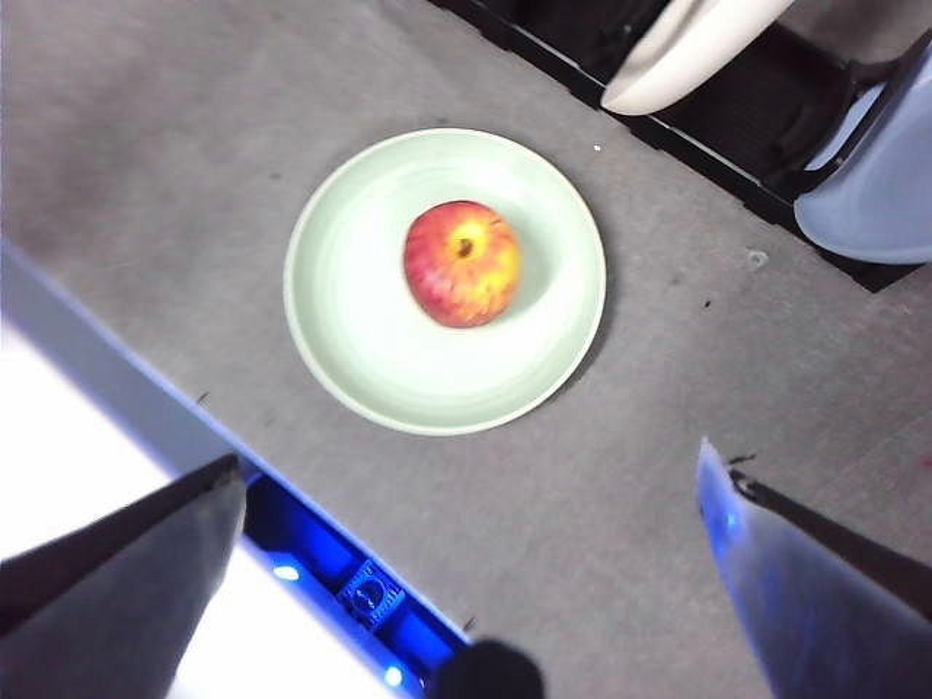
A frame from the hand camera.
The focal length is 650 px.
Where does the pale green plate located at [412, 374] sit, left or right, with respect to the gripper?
left
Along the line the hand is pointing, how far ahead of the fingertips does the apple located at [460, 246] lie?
24.1 cm
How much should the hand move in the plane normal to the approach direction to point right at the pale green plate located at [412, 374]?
left: 4.1 cm / down: 9.5 cm
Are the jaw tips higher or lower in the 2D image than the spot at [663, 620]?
higher
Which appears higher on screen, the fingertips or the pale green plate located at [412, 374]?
the pale green plate located at [412, 374]
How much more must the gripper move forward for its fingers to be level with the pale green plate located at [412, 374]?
26.8 cm
